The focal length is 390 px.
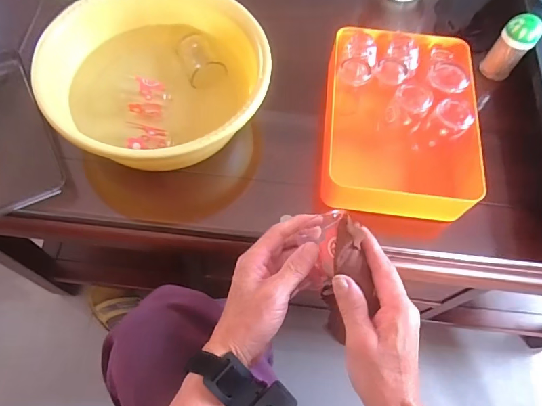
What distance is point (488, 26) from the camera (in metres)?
0.698

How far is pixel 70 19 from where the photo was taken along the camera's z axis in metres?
0.527

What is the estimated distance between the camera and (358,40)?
59.8 centimetres

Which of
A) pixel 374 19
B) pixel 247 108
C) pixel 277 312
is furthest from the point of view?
pixel 374 19

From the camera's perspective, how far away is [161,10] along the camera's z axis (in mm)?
599

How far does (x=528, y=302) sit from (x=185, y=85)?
0.843 metres

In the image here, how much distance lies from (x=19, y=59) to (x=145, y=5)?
20.4 cm

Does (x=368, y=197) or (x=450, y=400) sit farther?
(x=450, y=400)

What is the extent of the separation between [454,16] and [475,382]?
0.776 m

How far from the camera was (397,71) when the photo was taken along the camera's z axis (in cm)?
59.0

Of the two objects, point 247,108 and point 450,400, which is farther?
point 450,400

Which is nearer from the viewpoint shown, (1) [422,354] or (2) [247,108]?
(2) [247,108]

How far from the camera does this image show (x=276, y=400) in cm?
33.3

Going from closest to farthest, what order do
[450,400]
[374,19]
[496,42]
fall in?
[496,42] → [374,19] → [450,400]

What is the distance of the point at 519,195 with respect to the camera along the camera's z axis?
0.604m

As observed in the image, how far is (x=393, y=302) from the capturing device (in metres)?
0.322

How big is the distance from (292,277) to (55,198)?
1.119ft

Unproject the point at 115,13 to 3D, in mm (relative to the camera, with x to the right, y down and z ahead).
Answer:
(-221, -262, 569)

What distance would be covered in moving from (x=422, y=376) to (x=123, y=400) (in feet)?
2.514

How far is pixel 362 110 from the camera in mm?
606

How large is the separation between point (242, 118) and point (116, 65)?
23.8 cm

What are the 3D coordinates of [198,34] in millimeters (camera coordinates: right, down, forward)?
(-110, -244, 604)

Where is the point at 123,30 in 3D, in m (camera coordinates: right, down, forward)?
(-0.214, -0.245, 0.581)
